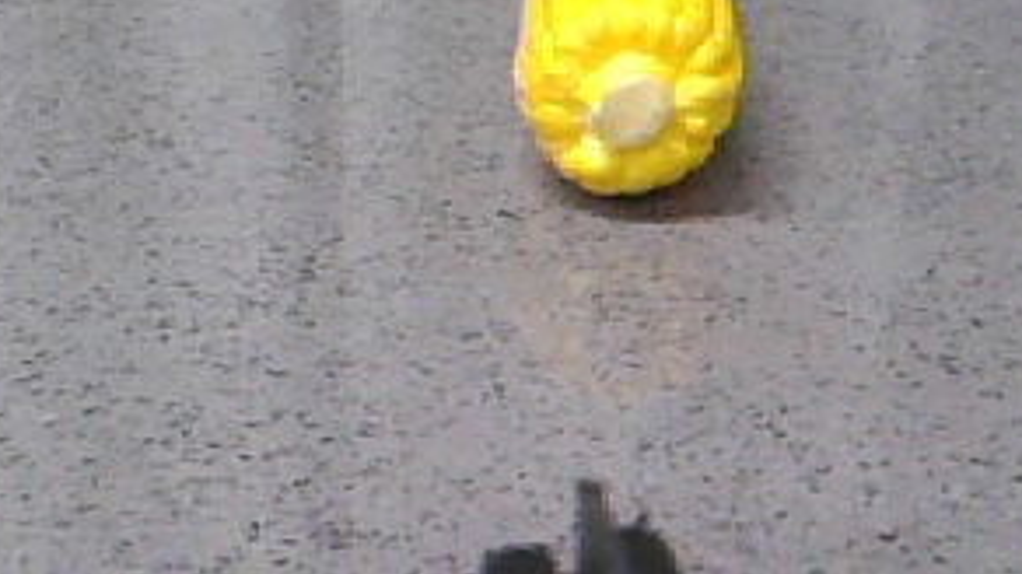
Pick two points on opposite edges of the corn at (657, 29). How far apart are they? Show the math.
Real size ≈ 4.7 cm
Opposite edges: (523, 29), (740, 29)
Size in pixels = 740 − 523 = 217 px
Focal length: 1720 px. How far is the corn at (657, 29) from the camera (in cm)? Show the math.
Distance = focal length × real size / size in pixels = 1720 × 4.7 / 217 = 37.3 cm
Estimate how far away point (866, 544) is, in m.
0.268
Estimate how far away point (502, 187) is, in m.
0.380
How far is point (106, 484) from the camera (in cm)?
27.5
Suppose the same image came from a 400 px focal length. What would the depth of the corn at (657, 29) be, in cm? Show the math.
Distance = focal length × real size / size in pixels = 400 × 4.7 / 217 = 8.7 cm
